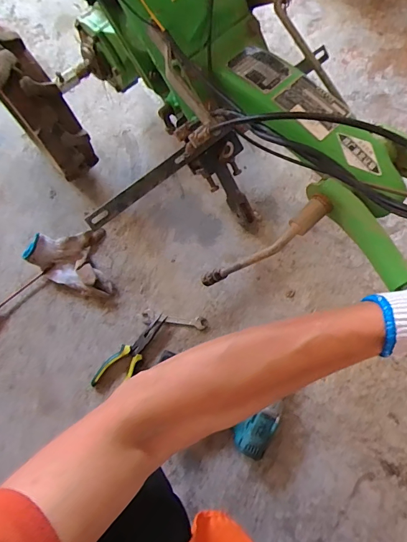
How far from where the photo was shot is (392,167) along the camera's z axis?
0.439 meters

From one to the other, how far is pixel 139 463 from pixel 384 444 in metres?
0.612

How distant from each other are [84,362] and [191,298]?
0.246 m

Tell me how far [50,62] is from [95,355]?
695mm

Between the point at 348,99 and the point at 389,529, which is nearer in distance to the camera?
the point at 389,529

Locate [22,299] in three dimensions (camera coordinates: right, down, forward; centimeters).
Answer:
(-36.3, 5.8, 76.1)

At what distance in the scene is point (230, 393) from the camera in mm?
309

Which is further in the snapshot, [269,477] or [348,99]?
[348,99]

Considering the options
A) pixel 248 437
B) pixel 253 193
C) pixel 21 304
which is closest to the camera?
pixel 248 437

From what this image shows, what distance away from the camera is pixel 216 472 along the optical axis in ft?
2.315

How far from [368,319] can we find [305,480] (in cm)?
52.7

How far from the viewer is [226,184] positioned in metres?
0.765

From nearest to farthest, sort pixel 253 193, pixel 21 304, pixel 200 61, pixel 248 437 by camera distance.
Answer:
1. pixel 200 61
2. pixel 248 437
3. pixel 21 304
4. pixel 253 193

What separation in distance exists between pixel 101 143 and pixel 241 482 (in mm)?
770

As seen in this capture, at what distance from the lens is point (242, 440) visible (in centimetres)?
67.6

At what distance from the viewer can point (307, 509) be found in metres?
0.695

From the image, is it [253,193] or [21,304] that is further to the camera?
[253,193]

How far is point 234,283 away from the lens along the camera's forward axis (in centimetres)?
79.9

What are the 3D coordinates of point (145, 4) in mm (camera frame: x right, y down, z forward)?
(-62, -287, 409)

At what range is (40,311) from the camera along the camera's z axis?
0.769 metres

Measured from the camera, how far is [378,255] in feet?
1.310

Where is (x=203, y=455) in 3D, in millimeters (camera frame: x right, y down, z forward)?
(-1, 346, 715)

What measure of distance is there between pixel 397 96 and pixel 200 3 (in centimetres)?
69.1
